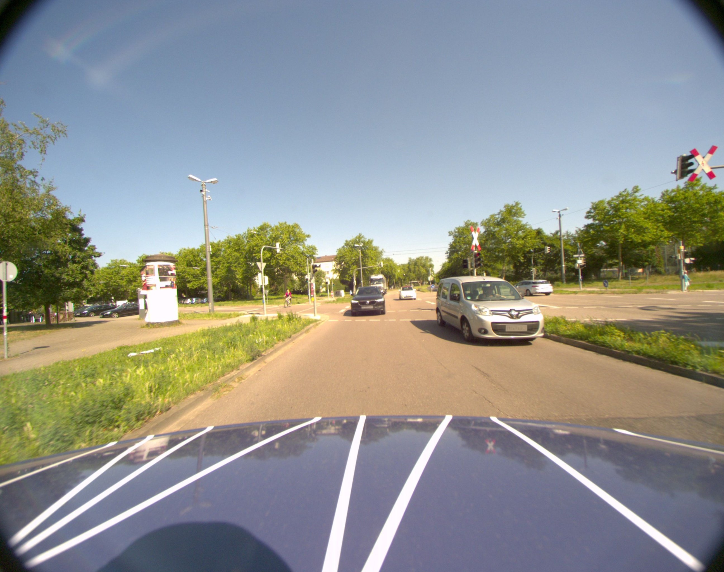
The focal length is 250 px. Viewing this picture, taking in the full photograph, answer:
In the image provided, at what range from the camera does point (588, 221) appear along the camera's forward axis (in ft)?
133

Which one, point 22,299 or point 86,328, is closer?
point 22,299

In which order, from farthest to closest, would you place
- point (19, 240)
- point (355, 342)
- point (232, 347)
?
point (19, 240) > point (355, 342) > point (232, 347)

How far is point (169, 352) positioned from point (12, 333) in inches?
719

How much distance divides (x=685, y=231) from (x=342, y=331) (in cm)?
5248

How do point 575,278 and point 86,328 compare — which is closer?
point 86,328

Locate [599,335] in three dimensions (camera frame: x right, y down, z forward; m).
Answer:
(5.27, 1.03, 5.68)

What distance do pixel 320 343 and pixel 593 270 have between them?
60.1 metres

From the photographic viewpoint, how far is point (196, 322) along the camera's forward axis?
17.9 metres

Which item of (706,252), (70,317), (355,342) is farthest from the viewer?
(706,252)

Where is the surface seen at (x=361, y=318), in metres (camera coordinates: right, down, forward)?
(-0.13, 1.60, 13.73)

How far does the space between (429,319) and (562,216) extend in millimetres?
40368

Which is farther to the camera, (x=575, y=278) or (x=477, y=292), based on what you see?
(x=575, y=278)

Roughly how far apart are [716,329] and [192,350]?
49.2 ft

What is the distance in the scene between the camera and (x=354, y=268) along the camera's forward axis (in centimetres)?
5755

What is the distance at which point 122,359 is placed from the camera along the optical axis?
22.1 ft

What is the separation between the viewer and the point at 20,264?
46.7 ft

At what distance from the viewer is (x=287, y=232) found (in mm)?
49563

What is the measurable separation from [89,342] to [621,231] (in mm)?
53546

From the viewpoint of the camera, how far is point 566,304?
47.4 ft

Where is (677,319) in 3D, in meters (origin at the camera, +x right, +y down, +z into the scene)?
(10.82, 1.06, 8.77)

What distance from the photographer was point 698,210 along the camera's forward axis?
33635 mm

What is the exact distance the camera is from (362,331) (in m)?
9.73
